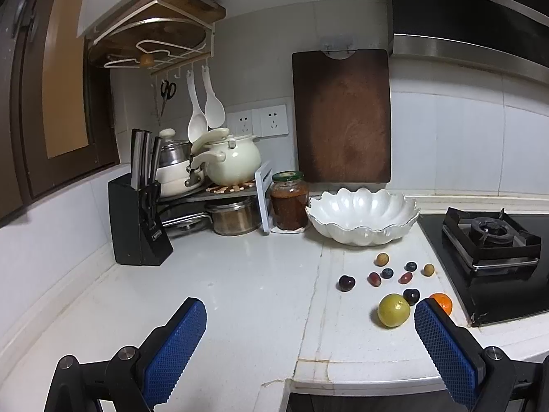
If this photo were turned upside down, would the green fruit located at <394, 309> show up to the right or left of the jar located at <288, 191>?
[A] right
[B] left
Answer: B
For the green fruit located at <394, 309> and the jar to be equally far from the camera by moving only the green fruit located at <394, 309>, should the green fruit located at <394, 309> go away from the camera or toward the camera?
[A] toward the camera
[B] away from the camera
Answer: B
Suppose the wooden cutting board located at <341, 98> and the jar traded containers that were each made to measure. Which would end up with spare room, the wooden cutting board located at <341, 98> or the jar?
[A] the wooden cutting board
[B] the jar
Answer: B
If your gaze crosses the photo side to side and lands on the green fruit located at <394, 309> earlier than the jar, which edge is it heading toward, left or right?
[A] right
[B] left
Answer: B
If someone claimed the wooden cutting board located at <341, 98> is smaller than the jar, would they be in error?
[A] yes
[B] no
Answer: A
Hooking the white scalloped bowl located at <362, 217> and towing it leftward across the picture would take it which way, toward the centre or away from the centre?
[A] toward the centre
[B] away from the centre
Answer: A
